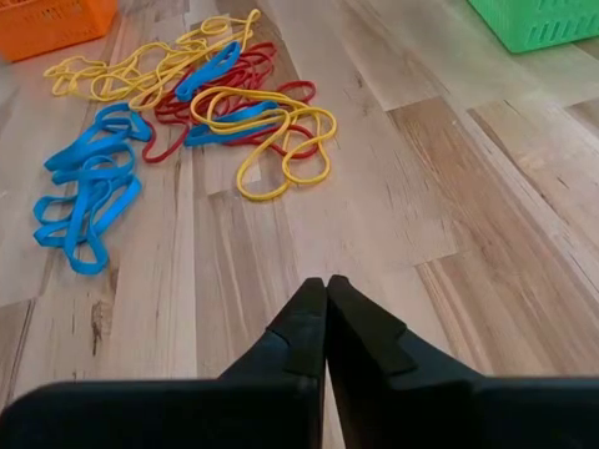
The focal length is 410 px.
1. how far is the green basket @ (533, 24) in front of gripper along the direction its pointing
Report lengths in cm. Number only.
18.5
2. how much do we translate the arm in the plane normal to the approach direction to target the green basket
Report lengths in cm. Number only. Positive means left and up.
[-14.2, 8.5]
